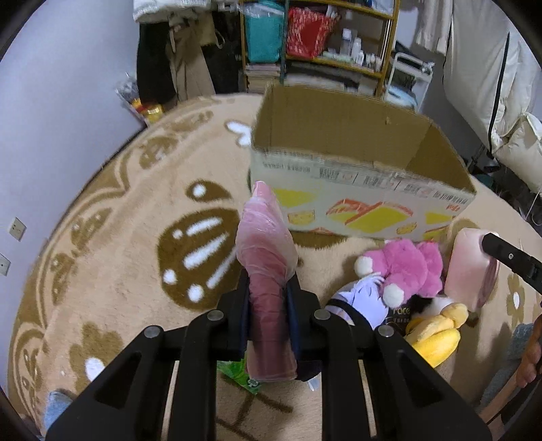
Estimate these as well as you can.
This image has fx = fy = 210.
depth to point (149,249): 21.7 cm
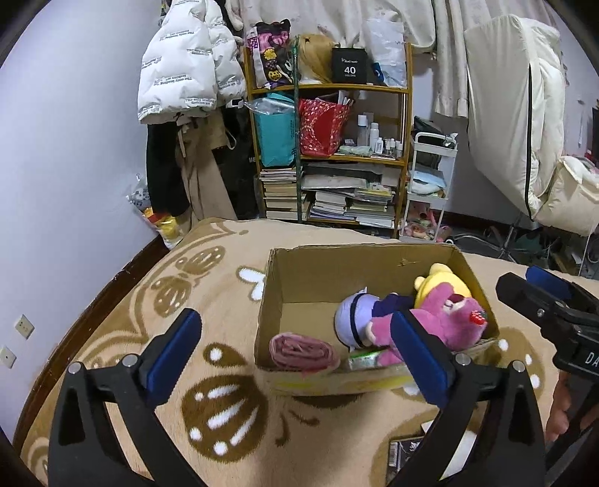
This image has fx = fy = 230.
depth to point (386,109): 95.6 cm
